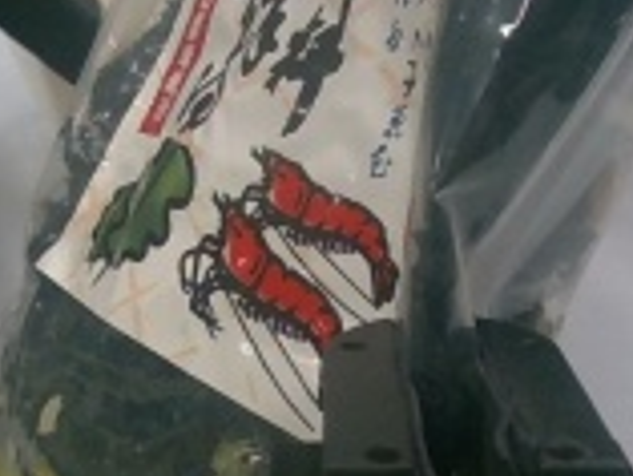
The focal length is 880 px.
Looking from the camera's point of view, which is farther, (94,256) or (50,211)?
(50,211)

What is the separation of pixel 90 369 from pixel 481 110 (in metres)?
0.073

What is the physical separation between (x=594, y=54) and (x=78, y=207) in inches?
4.21

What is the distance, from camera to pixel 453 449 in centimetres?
9.0

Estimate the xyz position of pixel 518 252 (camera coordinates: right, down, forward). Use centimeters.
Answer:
(2.4, 0.2, 10.3)

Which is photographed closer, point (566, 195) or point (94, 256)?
point (566, 195)

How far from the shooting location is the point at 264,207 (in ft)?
0.437

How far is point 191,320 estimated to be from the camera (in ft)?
0.417

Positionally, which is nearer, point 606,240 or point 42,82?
point 606,240

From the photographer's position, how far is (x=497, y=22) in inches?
3.98

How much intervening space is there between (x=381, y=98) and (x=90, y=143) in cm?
7.9

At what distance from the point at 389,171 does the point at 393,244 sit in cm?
1.2

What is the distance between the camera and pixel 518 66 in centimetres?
10.0

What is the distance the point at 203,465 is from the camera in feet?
0.344

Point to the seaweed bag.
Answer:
(276, 195)

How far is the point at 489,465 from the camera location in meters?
0.081

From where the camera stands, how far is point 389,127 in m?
0.122

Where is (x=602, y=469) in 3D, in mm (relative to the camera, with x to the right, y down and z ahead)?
(25, 20, 72)
